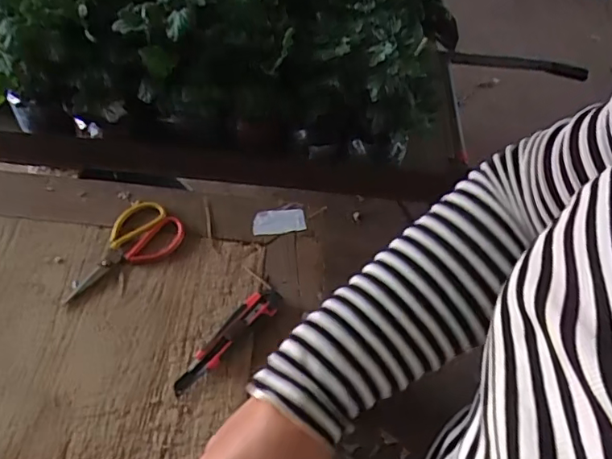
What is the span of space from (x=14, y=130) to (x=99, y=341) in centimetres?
68.0

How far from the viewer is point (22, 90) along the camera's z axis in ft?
3.596

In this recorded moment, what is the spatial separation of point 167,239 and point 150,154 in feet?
1.528

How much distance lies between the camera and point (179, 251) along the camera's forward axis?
0.817 metres

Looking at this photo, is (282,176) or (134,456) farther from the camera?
(282,176)

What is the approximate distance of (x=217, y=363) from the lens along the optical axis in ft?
2.360

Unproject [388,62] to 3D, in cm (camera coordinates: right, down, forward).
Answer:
(13.5, -27.4, 91.4)

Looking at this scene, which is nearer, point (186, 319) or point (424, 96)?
point (186, 319)

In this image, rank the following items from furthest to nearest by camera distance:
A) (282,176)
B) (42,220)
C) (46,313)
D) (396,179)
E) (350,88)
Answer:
(396,179) → (282,176) → (350,88) → (42,220) → (46,313)

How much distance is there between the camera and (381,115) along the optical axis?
100.7 cm

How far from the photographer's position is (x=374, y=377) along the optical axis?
36.0 centimetres

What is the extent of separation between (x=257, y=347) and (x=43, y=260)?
0.335 meters

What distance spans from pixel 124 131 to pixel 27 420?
651 mm

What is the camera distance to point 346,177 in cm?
116.0

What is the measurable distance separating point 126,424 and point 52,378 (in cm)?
11.8

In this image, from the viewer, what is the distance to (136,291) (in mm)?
775

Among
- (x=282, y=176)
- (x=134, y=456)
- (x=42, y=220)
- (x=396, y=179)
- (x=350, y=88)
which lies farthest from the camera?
(x=396, y=179)

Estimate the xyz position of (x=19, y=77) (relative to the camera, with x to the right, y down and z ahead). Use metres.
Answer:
(-0.547, -0.290, 1.054)

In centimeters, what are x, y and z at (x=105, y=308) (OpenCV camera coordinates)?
(-27.4, 10.9, 75.8)

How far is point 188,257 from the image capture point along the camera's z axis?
806mm

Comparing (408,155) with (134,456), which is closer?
(134,456)

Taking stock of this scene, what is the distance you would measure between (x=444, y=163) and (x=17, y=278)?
3.092 ft

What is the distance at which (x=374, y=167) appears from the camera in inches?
45.76
